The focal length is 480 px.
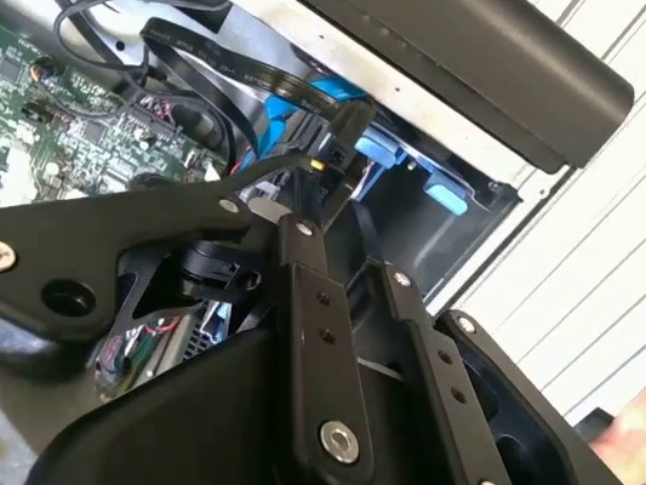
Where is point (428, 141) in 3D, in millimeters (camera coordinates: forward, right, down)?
(171, 37, -36)

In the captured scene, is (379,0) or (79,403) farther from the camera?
(379,0)

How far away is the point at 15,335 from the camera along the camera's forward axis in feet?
0.20

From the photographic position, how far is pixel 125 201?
9.3 cm

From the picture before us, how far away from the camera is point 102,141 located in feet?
1.00

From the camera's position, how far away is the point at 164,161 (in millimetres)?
310

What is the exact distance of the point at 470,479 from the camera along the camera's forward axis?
0.228 ft

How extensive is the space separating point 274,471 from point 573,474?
0.177ft

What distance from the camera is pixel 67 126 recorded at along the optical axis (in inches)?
11.72

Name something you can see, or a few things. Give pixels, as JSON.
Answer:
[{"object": "disk wire", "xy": [336, 147]}]

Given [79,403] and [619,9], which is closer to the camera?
[79,403]

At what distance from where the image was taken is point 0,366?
0.06 metres

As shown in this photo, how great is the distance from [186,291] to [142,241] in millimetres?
20

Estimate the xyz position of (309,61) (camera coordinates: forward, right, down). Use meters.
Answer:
(0.159, -0.005, -0.061)

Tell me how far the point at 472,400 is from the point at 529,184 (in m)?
0.10

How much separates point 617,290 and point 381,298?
33.9cm

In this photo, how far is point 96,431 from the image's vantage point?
59mm

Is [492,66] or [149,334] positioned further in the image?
[149,334]
